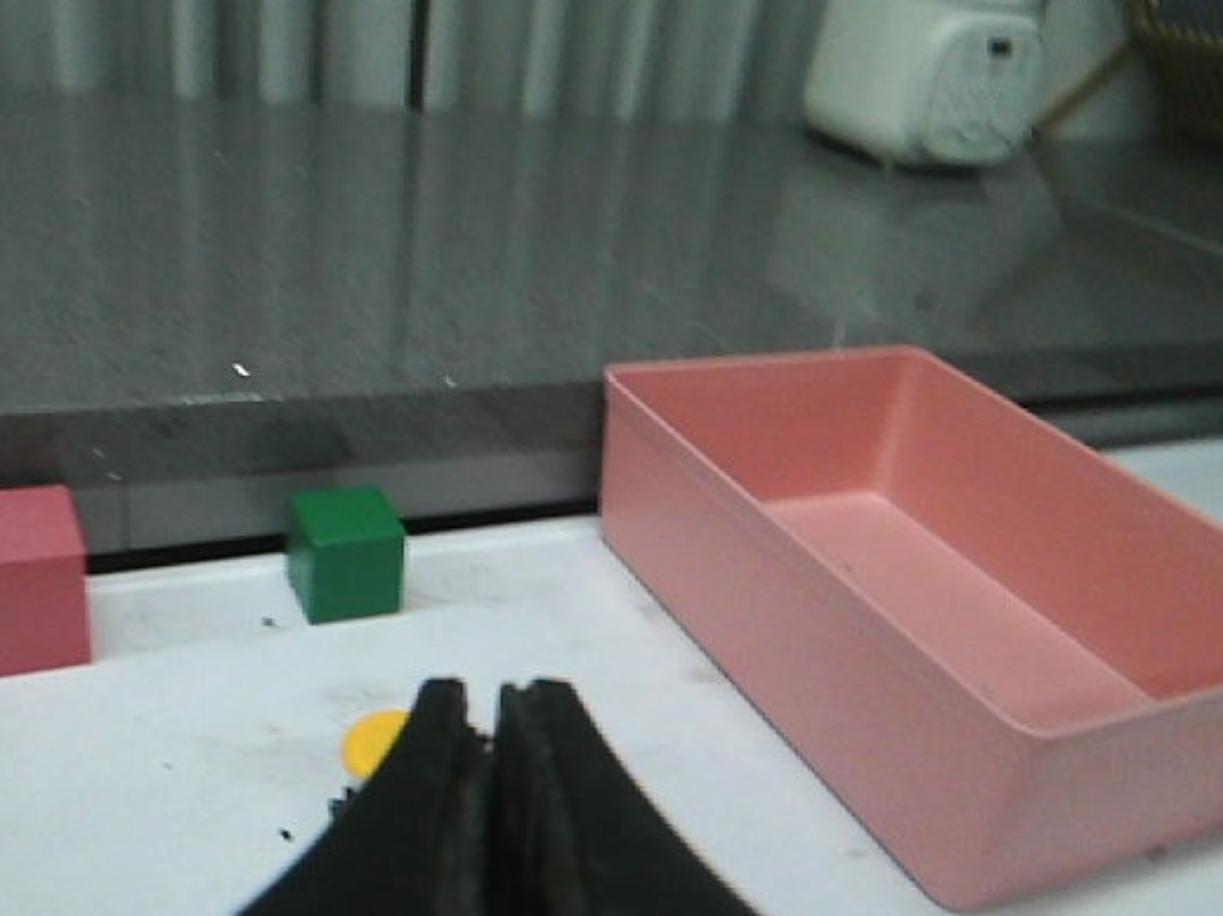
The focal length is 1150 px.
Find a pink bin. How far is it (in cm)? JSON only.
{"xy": [997, 636], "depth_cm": 64.9}
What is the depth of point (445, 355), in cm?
65.3
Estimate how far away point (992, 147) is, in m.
1.258
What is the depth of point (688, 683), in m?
0.571
